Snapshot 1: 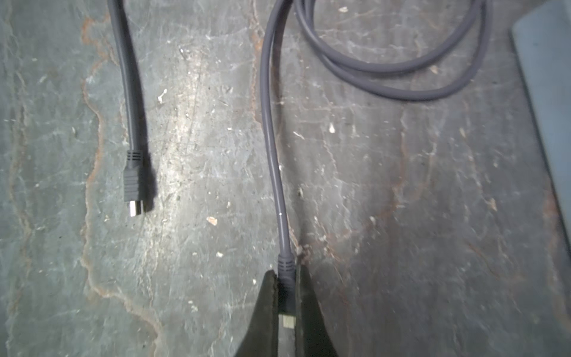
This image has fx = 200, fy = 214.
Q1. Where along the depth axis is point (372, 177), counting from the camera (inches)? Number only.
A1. 4.9

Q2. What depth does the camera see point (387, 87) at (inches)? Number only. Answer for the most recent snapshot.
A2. 4.9

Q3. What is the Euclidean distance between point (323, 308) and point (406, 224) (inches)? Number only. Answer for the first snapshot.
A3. 2.8

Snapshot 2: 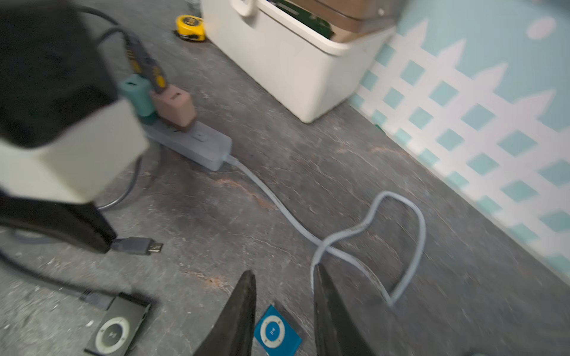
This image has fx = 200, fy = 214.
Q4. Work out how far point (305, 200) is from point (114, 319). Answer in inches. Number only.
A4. 8.8

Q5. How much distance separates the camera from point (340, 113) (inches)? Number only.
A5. 15.5

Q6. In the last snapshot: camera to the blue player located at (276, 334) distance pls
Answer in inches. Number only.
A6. 7.3

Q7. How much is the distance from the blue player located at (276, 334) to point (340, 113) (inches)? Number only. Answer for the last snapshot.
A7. 13.7

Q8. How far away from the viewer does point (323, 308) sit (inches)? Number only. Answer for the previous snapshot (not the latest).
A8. 4.7

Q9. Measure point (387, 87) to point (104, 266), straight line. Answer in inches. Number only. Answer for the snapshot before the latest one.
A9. 7.7

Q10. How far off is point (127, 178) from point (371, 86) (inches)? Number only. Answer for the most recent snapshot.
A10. 17.6

